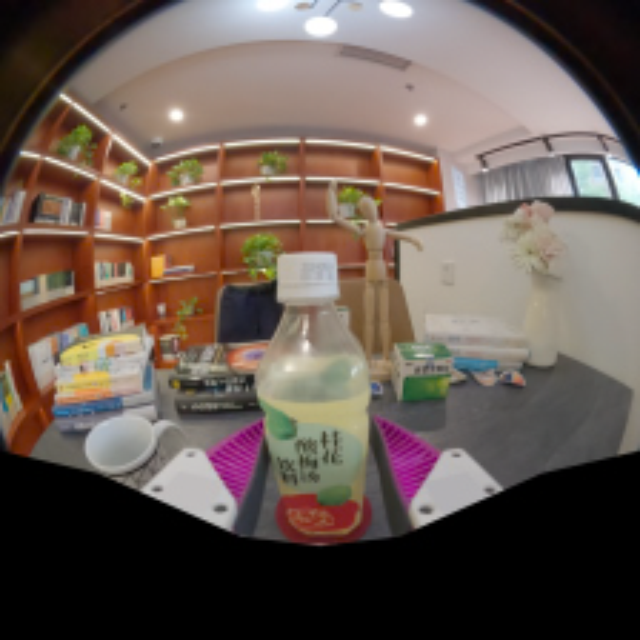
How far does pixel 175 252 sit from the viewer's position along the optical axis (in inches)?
86.14

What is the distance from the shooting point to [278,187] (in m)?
2.215

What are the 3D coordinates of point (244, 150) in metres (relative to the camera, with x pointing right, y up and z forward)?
(-0.785, 1.711, 2.014)

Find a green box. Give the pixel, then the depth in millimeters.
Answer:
[427,367], 339 millimeters

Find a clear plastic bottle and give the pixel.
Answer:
(315, 387)

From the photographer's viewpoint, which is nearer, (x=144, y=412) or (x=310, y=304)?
(x=310, y=304)

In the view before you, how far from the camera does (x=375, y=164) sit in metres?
2.184

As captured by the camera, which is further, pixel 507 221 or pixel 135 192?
pixel 135 192

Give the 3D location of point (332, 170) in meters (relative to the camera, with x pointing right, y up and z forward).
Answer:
(0.116, 1.547, 2.271)

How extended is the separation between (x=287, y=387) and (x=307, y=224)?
7.988ft

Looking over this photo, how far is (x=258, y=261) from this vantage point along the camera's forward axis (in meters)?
2.161

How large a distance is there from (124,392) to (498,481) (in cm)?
52.1

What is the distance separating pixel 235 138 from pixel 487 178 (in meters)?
2.837

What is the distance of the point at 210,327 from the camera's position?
7.851 feet

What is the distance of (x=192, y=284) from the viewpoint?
231.1 cm

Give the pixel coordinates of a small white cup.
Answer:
(121, 444)

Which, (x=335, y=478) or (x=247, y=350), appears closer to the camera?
(x=335, y=478)

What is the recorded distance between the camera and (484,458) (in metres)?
0.204

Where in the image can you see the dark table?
[530,424]

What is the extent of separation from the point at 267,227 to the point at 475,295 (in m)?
2.034

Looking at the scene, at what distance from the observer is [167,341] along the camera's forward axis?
2300 millimetres
